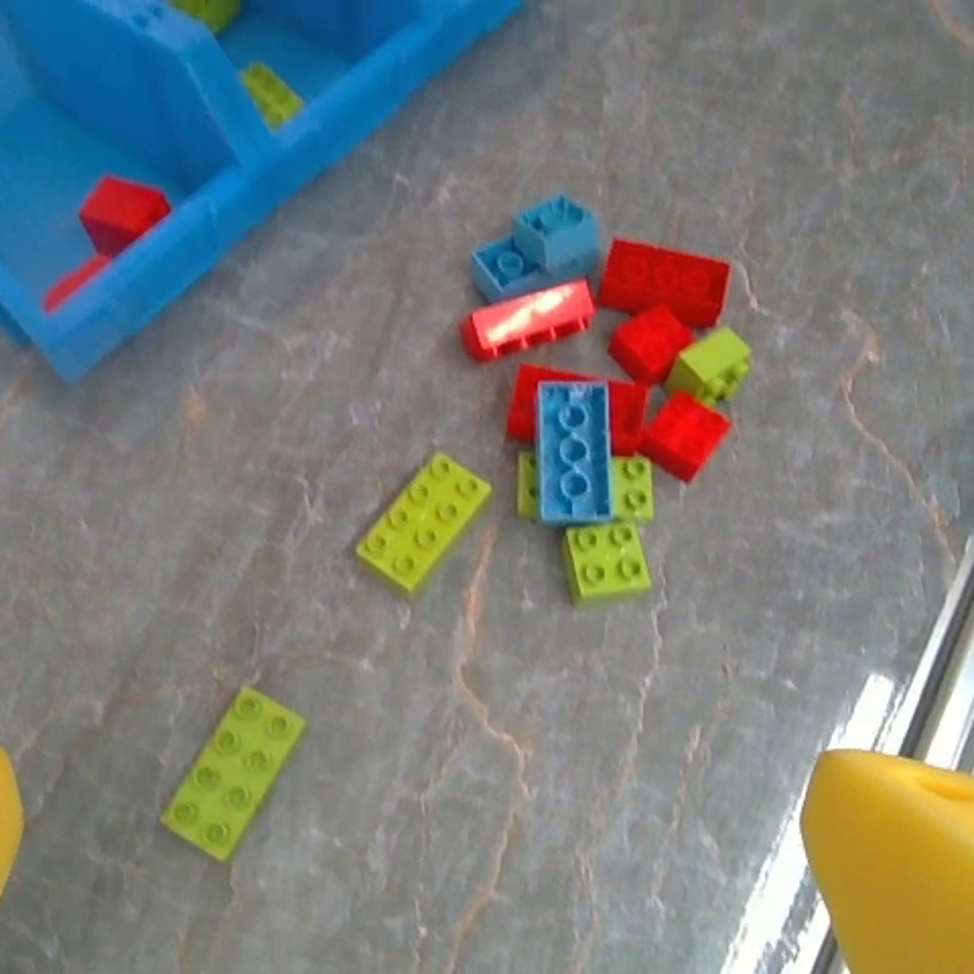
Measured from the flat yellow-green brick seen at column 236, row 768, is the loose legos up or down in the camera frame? up
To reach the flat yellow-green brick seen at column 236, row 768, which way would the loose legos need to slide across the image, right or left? left
